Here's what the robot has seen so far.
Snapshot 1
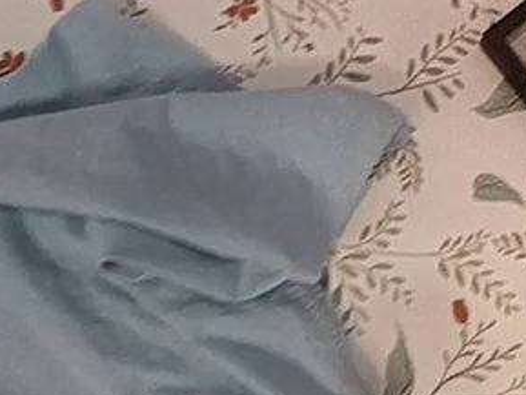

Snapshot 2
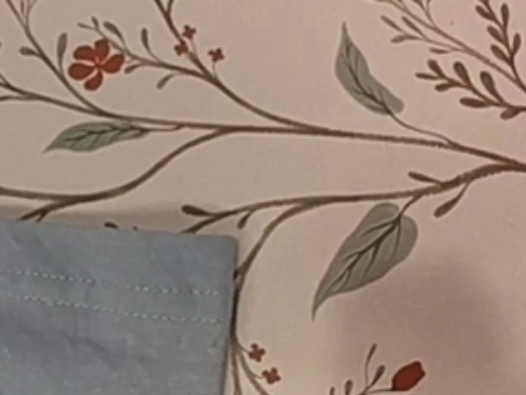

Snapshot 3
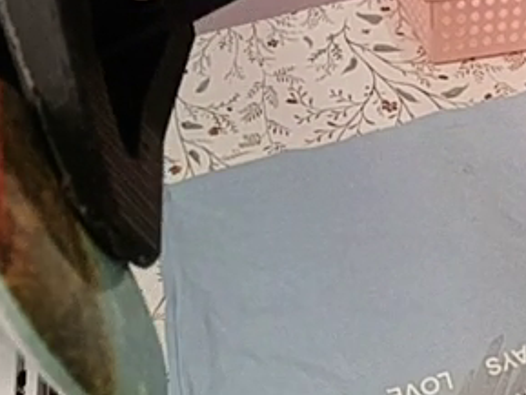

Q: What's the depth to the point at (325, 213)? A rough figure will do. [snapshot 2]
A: ~6 inches
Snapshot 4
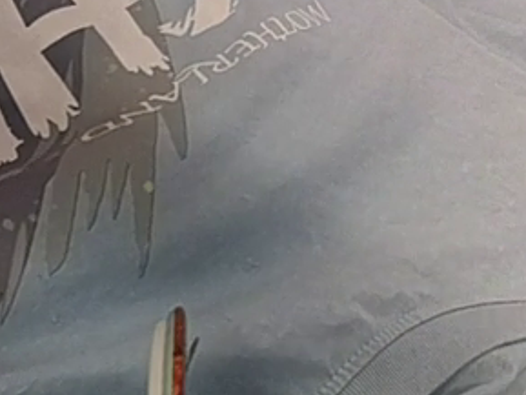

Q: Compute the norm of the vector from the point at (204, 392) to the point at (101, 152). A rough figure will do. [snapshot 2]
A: ~3 inches
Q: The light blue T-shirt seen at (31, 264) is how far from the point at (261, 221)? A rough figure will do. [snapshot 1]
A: ~4 inches
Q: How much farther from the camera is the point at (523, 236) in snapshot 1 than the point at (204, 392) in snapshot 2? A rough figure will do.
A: 3 inches
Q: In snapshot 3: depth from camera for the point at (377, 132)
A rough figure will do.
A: ~21 inches
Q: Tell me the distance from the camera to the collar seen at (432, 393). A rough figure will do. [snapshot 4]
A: ~7 inches
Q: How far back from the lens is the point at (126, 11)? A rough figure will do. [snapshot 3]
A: ~5 inches
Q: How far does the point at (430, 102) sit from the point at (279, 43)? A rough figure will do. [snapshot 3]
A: ~7 inches
